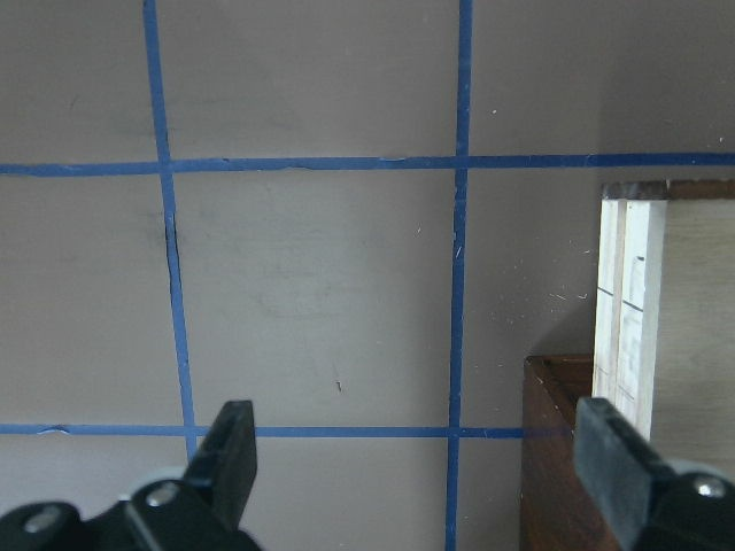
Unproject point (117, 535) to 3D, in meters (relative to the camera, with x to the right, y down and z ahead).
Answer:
(-0.045, 0.046, 0.093)

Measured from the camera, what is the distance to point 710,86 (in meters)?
0.41

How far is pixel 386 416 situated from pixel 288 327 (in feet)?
0.38

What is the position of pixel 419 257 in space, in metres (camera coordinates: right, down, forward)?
(0.036, -0.014, 0.444)

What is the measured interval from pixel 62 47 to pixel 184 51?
0.10 meters

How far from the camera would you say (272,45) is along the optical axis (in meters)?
0.41

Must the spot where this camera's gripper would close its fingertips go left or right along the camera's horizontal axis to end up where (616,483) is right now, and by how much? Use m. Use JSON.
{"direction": "right", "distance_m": 0.041}

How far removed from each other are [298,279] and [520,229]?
18.8 cm

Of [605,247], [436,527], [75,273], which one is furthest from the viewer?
[436,527]

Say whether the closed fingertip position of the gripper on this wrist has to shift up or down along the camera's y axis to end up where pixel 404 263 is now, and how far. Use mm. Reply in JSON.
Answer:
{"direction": "up", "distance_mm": 48}

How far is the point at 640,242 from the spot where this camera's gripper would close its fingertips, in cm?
17.8

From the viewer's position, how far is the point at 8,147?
433mm

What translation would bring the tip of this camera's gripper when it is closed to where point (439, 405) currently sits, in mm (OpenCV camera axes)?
(44, 77, 313)

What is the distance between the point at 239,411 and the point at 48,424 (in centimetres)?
45.2

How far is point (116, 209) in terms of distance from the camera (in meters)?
0.44

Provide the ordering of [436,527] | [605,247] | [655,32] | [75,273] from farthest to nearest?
[436,527] → [75,273] → [655,32] → [605,247]

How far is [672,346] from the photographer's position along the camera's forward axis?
0.33 m

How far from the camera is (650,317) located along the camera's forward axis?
0.893 ft

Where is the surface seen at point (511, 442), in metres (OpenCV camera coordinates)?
(0.120, 0.150, 0.478)

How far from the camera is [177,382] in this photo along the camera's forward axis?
475mm

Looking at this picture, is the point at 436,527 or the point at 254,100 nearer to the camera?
the point at 254,100

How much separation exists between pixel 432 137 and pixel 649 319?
0.724ft

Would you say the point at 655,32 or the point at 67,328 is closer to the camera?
the point at 655,32

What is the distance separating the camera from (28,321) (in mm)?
466

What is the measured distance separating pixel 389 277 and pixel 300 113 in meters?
0.15

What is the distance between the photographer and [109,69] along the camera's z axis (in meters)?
0.42

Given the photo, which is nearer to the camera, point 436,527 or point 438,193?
point 438,193
